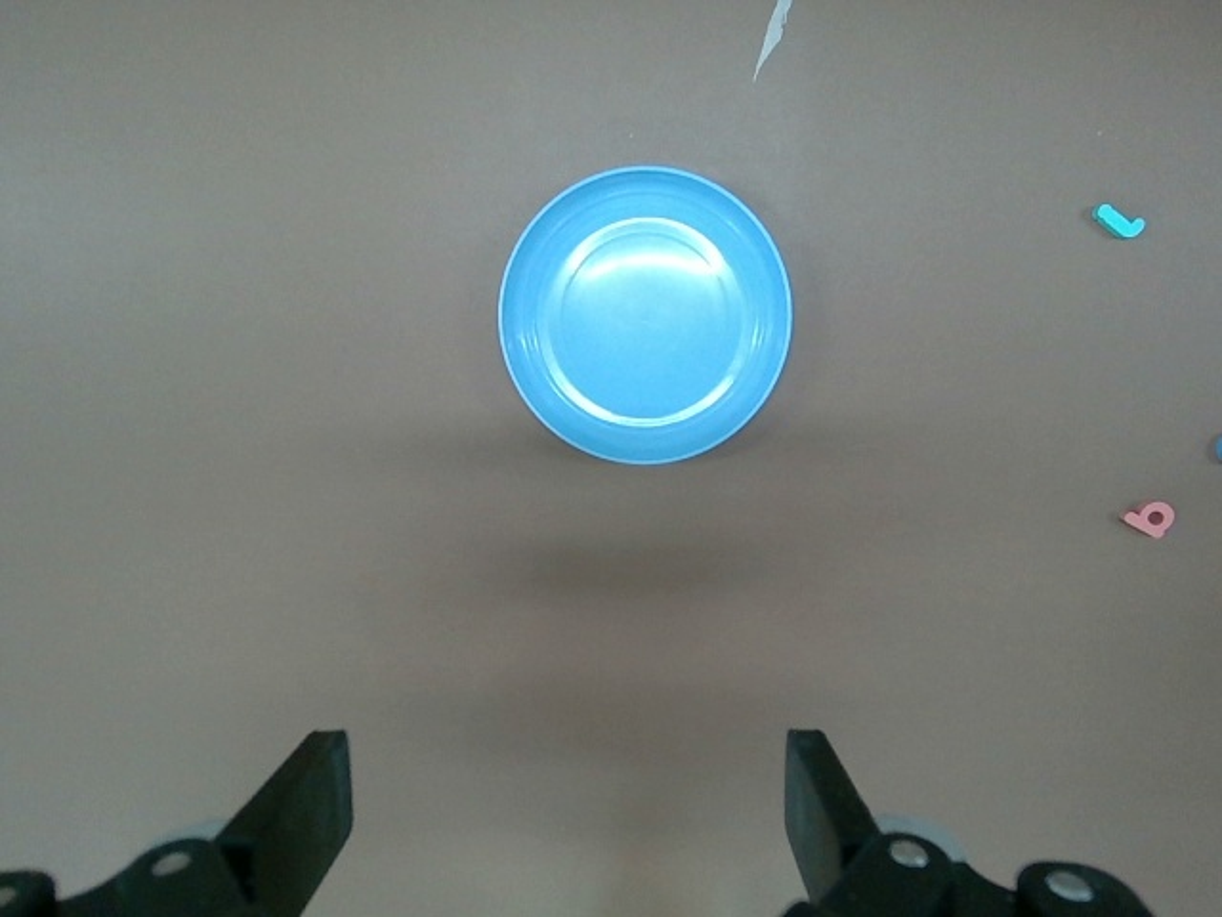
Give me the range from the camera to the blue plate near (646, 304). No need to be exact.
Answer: The distance between the lens and the blue plate near (646, 304) is 0.51 m.
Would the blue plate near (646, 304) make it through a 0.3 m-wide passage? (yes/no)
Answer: Yes.
